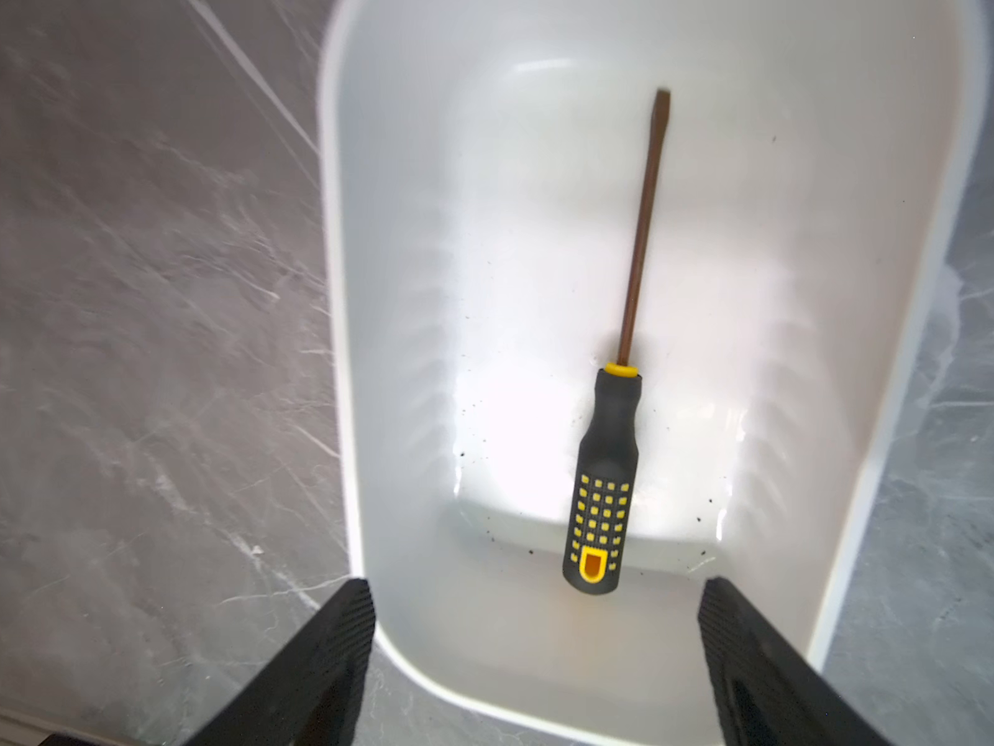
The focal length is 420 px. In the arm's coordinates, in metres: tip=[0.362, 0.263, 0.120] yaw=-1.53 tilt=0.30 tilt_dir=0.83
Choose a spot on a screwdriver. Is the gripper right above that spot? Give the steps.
Screwdriver: at (605, 470)
Spot straight below the gripper: (586, 433)
Error right in the picture ≈ 0.010 m
Error up in the picture ≈ -0.011 m
Picture right, in the arm's axes = (cos(yaw), sin(yaw)) = (cos(-1.53), sin(-1.53)) = (0.041, -0.999)
Picture up, in the arm's axes = (-sin(yaw), cos(yaw)) = (0.999, 0.041)
Move = error right × picture right + error up × picture up = 0.010 × (0.041, -0.999) + (-0.011) × (0.999, 0.041) = (-0.011, -0.010) m
Goal = tip + move = (0.362, 0.263) + (-0.011, -0.010) = (0.351, 0.253) m
Distance to move = √((-0.011)² + (-0.010)²) = 0.015 m
Lined up (within 0.02 m)? 0.015 < 0.02, so yes
